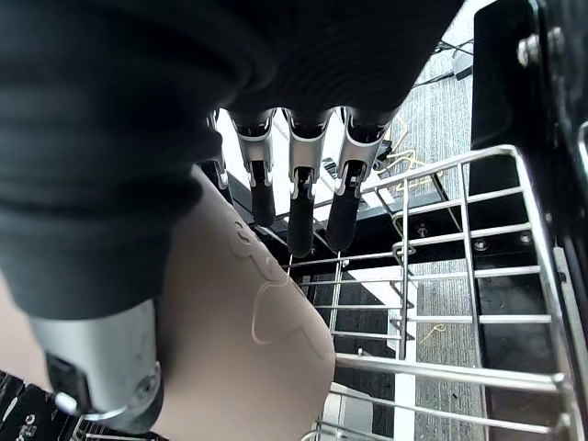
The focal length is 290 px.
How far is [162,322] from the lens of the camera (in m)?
0.080

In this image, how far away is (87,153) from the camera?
44mm

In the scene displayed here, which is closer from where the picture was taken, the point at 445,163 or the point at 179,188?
the point at 179,188

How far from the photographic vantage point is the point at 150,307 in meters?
0.069

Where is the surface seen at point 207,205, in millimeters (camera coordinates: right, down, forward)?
(-23, -9, 90)

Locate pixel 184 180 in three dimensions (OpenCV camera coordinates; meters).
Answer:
(-0.020, -0.011, 0.061)

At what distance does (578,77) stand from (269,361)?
18.8 cm

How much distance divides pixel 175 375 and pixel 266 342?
0.095 ft

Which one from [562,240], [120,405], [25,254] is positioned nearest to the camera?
[25,254]

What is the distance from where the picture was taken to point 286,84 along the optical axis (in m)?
0.069

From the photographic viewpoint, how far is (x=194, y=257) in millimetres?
86

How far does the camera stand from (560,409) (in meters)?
0.113

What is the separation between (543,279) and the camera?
12.9 cm

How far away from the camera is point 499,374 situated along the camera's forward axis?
116mm

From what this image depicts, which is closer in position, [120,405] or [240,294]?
[120,405]

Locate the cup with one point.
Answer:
(249, 367)

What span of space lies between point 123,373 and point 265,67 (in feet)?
0.252

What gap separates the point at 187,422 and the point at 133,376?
3.0 cm
